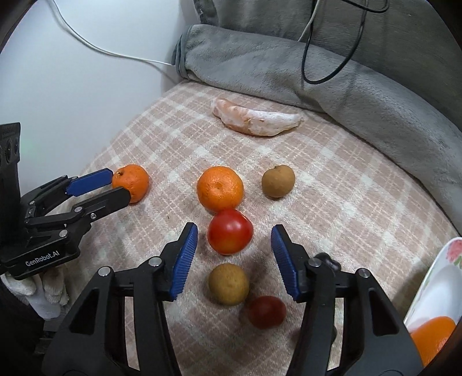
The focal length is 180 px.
If the red tomato at (230, 231) had to go to where the orange fruit at (220, 187) is, what would the move be in the camera's left/right, up/down and forward/back directions? -> left 0.7cm, then up 2.9cm, then forward 1.4cm
Is the red tomato at (230, 231) wider than 1cm in width? (Y/N) -> Y
